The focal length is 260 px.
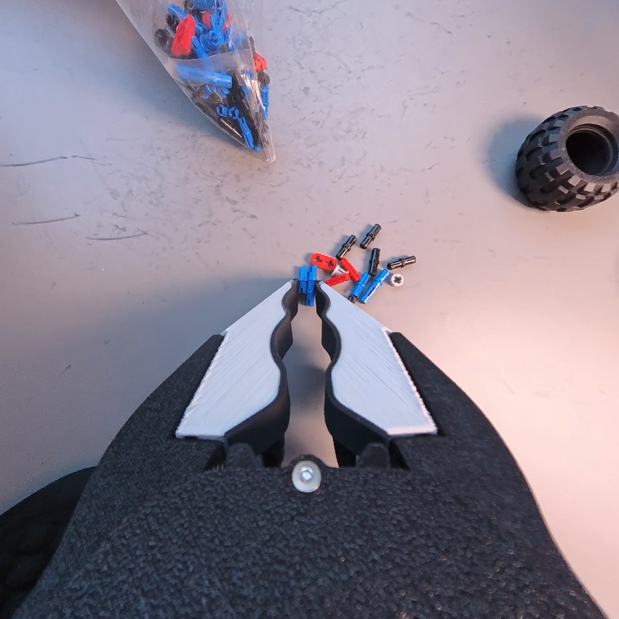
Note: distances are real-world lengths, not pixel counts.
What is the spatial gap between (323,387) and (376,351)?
2.83 inches

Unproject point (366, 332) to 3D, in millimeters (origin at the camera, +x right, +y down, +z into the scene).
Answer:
(21, 9, 97)

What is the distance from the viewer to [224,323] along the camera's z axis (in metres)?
0.15

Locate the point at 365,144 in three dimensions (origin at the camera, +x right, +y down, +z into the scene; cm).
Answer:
(3.5, -10.3, 16.3)

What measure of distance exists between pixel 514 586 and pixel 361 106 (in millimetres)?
211

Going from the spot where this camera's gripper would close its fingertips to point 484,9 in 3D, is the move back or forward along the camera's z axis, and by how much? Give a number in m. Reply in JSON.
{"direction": "forward", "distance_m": 0.019}

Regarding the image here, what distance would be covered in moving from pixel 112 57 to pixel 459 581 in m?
0.27

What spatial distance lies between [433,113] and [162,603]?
0.23 meters

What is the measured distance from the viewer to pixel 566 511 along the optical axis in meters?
0.15

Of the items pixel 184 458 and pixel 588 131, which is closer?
pixel 184 458

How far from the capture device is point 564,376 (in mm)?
155

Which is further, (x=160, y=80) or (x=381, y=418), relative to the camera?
(x=160, y=80)

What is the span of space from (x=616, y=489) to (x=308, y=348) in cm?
19.6

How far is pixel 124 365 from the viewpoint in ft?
0.49

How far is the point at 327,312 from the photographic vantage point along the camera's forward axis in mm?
108

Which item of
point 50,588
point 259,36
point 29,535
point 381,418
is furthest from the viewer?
point 259,36

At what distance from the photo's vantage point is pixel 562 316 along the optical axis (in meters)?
0.16

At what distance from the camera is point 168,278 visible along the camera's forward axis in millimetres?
153

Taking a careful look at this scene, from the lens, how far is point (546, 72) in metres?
0.17

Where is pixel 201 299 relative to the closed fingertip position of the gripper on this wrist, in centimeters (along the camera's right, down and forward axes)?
(-6.4, 0.8, 0.0)

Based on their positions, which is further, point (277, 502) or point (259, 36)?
point (259, 36)

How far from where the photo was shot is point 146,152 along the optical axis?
0.519 ft

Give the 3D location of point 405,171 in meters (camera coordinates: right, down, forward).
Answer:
(0.060, -0.086, 0.162)

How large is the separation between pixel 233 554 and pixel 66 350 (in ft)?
0.54

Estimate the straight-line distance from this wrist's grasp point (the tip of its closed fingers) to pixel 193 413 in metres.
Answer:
0.10

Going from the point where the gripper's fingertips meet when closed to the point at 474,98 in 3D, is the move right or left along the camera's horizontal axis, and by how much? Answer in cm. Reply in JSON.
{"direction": "right", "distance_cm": 10.6}

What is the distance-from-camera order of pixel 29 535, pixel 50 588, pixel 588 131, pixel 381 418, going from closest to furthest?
pixel 50 588
pixel 381 418
pixel 29 535
pixel 588 131
